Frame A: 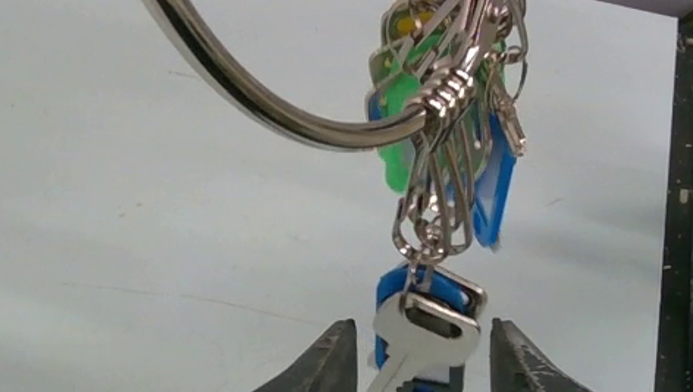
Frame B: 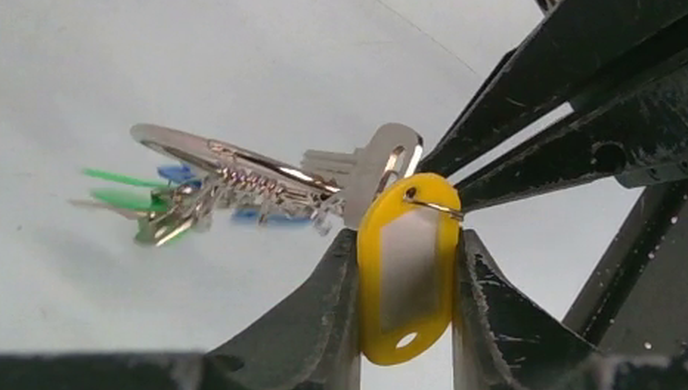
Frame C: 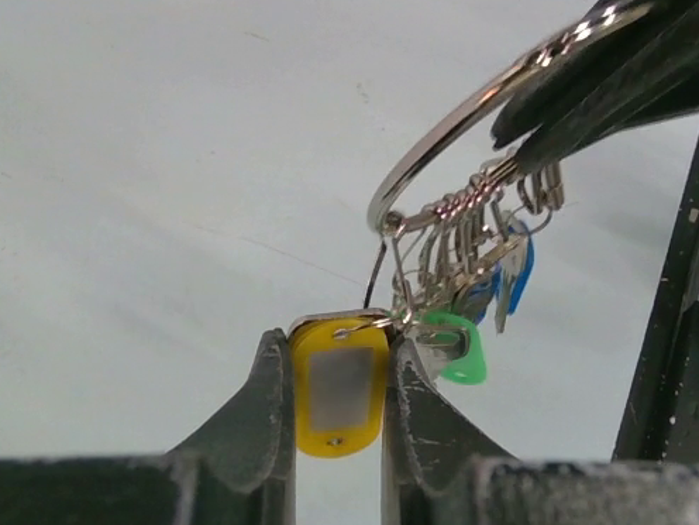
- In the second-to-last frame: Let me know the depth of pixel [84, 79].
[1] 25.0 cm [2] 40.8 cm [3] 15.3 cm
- 2
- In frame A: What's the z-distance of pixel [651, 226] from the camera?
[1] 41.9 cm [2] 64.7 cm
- 1
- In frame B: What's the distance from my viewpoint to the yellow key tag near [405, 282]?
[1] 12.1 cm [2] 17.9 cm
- 1
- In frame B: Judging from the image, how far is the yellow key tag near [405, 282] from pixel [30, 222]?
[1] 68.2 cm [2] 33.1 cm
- 2
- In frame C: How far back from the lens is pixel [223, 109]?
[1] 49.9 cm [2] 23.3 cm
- 1
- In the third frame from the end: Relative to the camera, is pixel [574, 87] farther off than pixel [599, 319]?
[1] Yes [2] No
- 1
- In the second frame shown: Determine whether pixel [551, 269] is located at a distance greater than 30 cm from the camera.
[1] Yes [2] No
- 1
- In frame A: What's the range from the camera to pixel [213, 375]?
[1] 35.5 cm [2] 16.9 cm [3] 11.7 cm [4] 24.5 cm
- 1
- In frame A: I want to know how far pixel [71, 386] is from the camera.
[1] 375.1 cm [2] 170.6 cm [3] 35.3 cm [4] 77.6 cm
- 3
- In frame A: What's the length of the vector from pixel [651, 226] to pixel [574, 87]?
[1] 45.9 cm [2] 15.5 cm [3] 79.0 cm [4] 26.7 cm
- 2
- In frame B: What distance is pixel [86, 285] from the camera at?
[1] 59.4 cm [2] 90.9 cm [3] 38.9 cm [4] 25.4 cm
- 3
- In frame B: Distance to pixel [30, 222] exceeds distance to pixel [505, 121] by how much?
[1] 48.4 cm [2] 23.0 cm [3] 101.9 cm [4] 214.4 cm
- 2
